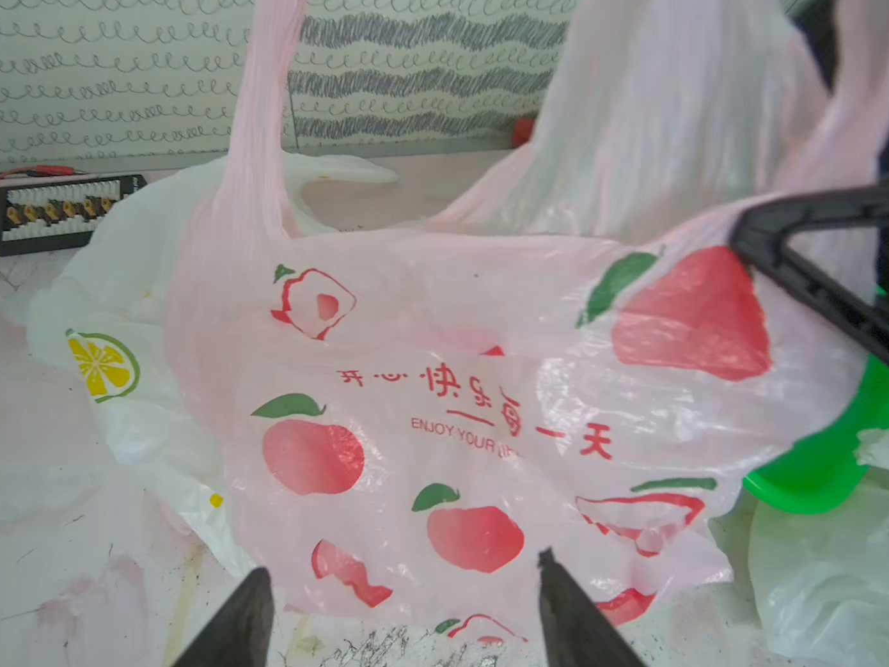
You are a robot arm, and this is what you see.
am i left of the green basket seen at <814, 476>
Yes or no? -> yes
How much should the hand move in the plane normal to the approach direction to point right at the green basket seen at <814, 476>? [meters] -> The gripper should go 0.343 meters right and 0.166 meters down.
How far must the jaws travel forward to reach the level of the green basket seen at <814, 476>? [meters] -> 0.214 meters from the fingertips.
